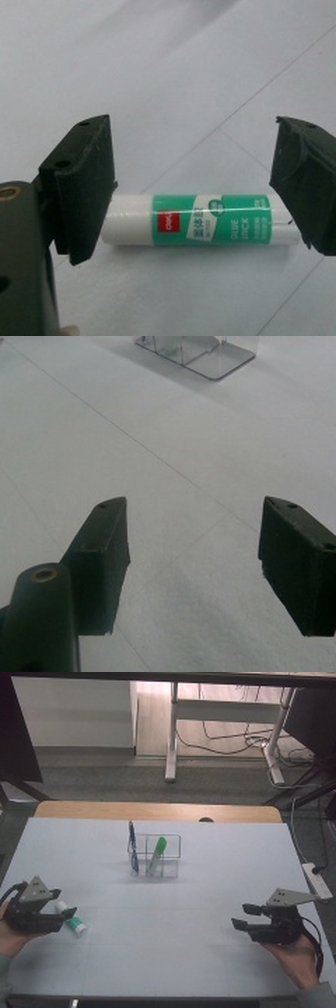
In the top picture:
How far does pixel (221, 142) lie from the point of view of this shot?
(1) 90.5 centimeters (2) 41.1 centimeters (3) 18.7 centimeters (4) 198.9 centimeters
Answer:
3
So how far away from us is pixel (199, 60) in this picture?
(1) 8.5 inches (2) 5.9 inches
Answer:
1
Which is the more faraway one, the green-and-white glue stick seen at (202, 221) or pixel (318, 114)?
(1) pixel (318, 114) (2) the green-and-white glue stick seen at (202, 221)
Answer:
1
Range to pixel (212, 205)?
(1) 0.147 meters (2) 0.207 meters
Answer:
1
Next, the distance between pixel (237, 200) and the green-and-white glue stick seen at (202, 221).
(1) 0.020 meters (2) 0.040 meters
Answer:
1
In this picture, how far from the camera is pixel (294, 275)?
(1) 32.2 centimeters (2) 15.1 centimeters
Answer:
2
